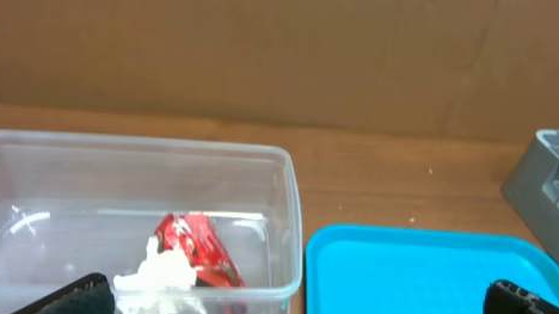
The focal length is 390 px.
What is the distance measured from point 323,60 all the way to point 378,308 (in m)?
0.367

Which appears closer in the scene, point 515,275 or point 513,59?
point 515,275

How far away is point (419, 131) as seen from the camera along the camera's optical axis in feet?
2.214

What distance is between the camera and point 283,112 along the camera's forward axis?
0.650 m

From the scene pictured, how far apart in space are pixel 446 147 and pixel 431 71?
138 mm

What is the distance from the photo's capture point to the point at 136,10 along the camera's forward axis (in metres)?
0.552

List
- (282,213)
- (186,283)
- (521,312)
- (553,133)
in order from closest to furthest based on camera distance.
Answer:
(521,312)
(186,283)
(282,213)
(553,133)

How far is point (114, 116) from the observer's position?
629mm

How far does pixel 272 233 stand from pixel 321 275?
2.94 inches

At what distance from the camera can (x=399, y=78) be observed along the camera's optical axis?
24.09 inches

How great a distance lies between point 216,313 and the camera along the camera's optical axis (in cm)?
33.5

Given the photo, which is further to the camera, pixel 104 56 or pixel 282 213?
pixel 104 56

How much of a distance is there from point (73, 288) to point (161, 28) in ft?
1.779

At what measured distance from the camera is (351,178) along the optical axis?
559 millimetres

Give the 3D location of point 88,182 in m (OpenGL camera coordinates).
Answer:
(-0.206, -0.027, -0.431)

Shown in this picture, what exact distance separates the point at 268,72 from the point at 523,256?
0.432 meters

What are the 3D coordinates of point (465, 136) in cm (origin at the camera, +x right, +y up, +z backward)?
(33.7, 3.7, -68.3)

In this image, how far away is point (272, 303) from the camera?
29.2 centimetres

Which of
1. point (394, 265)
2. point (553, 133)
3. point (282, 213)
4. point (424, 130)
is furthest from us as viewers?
point (424, 130)

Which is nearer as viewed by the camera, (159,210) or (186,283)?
(186,283)

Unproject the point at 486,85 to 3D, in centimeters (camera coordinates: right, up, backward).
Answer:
(34.2, 11.8, -62.0)

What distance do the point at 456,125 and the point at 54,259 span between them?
24.57 inches

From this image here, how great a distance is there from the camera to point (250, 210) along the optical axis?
466 millimetres
